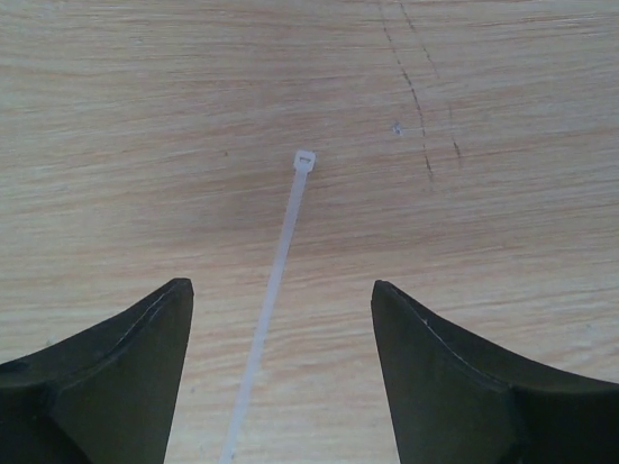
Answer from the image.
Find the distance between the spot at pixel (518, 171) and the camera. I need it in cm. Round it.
about 18 centimeters
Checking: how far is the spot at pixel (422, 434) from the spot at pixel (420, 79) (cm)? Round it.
about 14 centimeters
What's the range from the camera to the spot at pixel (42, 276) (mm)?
about 182 millimeters
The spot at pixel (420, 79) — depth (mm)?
about 180 millimeters
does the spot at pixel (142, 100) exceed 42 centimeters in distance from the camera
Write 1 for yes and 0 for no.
0
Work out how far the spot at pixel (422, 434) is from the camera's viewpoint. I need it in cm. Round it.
about 9 centimeters
